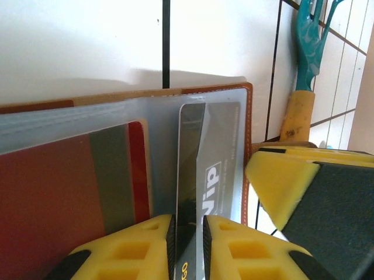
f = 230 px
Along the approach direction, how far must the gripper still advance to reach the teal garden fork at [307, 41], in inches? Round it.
5 inches.
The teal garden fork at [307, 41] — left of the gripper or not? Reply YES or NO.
NO.
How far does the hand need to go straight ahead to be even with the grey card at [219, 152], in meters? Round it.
0.03 meters.
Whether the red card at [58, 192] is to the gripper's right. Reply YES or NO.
NO.
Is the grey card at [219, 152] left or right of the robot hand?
Right.
